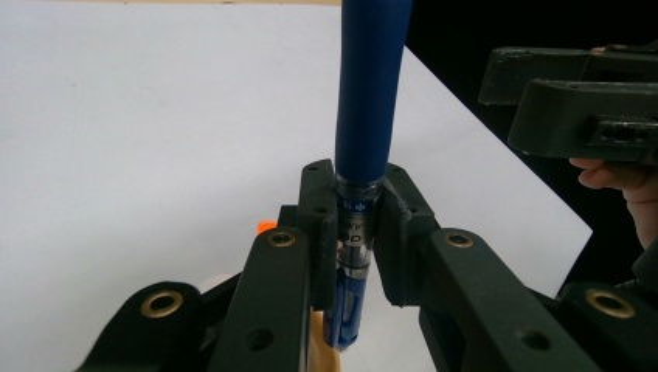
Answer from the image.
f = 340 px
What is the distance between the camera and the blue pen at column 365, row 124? 6.7 cm.
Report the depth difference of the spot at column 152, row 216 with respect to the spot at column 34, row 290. 4.9 cm.
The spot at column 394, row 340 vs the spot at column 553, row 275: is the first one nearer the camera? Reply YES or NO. YES.
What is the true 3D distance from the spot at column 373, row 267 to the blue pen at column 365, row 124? 23.6 cm.
